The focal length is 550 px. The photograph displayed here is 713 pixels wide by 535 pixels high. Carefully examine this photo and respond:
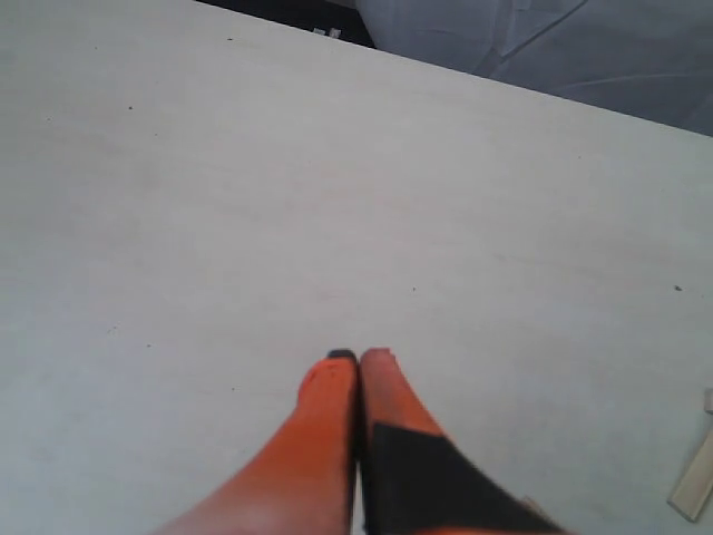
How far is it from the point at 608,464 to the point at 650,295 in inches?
5.86

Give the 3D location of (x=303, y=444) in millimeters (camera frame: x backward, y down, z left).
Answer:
(-79, 29, 7)

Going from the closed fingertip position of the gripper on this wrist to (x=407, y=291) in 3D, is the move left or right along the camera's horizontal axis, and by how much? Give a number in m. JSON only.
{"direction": "right", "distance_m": 0.039}

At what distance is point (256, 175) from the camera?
46.1 centimetres

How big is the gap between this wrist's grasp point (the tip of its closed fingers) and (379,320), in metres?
0.288

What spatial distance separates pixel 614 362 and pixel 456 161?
0.212 metres

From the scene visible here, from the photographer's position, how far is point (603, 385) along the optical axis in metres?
0.403

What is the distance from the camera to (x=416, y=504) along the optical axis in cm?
6.4

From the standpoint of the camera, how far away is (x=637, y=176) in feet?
1.713

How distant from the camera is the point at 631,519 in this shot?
35.6cm

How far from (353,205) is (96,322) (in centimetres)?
21.1

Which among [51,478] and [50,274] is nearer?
[51,478]

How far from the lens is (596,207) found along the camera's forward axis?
49.4cm

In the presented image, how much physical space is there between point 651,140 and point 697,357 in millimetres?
229

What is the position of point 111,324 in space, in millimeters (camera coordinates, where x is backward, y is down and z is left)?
(-377, 56, 165)

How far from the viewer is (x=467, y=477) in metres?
0.071

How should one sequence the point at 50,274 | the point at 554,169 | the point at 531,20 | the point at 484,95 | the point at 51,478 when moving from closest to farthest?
the point at 51,478 < the point at 50,274 < the point at 554,169 < the point at 484,95 < the point at 531,20

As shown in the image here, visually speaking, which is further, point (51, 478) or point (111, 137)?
point (111, 137)

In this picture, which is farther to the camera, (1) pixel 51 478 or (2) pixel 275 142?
(2) pixel 275 142

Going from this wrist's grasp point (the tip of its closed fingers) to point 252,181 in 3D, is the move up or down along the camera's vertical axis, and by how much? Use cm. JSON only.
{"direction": "up", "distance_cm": 8.3}

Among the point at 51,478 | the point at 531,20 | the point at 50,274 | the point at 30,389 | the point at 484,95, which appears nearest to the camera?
the point at 51,478

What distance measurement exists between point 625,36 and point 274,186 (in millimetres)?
461

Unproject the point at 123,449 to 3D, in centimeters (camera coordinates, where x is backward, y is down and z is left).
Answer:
(-33.7, 12.6, 14.1)

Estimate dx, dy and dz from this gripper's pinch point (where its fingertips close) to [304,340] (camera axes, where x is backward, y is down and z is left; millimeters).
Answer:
(-270, 37, 37)

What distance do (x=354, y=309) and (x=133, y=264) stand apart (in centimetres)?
16.5

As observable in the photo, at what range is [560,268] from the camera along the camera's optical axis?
45.4 cm

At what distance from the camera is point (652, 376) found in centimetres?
41.3
